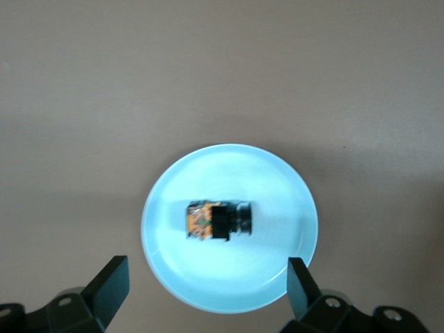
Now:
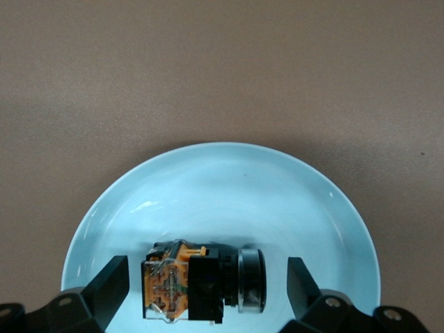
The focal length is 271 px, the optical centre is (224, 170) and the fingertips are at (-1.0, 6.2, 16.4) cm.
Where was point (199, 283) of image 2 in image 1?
[217, 218]
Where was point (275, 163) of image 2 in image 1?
[257, 155]
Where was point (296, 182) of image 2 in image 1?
[269, 165]
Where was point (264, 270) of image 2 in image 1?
[251, 213]
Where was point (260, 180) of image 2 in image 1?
[249, 164]
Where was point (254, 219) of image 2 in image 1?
[246, 187]
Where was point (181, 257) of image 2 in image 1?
[207, 206]
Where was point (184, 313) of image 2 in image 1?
[209, 236]
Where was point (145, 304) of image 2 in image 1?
[187, 231]
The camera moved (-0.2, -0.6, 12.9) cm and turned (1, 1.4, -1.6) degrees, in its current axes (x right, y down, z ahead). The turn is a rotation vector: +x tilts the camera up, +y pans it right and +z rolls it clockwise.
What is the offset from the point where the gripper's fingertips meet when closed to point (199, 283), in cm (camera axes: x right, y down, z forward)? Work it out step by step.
Same point in image 1: (217, 218)
Lens distortion: small
Corrected for the turn = (217, 218) rotated by (-1, -1.4, 1.6) degrees = (209, 223)
Disparity in y = 223 - 283 = -60 px
Pixels from centre = 223 - 170 = 53 px
Depth = (focal length · move down - pixels from centre · move ahead) / disparity = (271 · (-0.6) - 53 · 12.9) / (-60) = (-162.6 - 683.7) / (-60) = -846.3 / (-60) = 14.1 cm
Right of the camera = (x - centre x) · depth / focal length = (199 - 224) · 14.1 / 271 = -1.3 cm
Down from the camera = (y - centre y) · depth / focal length = (283 - 170) · 14.1 / 271 = 5.9 cm
Offset = (right, down, depth) - fingertips = (-1.3, 5.9, 14.1) - (-1.0, 6.2, 16.4) = (-0.3, -0.3, -2.3) cm
Is that point where the fingertips would close? yes
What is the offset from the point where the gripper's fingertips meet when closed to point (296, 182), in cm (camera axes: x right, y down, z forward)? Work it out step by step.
Same point in image 1: (269, 165)
Lens distortion: small
Corrected for the turn = (269, 165) rotated by (-1, -1.4, 1.6) degrees = (262, 171)
Disparity in x = 262 - 296 = -34 px
Pixels from centre = 262 - 224 = 38 px
Depth = (focal length · move right - pixels from centre · move ahead) / disparity = (271 · (-0.2) - 38 · 12.9) / (-34) = (-54.2 - 490.2) / (-34) = -544.4 / (-34) = 16.0 cm
Right of the camera = (x - centre x) · depth / focal length = (296 - 224) · 16.0 / 271 = 4.3 cm
Down from the camera = (y - centre y) · depth / focal length = (182 - 170) · 16.0 / 271 = 0.7 cm
Offset = (right, down, depth) - fingertips = (4.3, 0.7, 16.0) - (-1.0, 6.2, 16.4) = (5.3, -5.5, -0.4) cm
Is that point where the fingertips would close? no
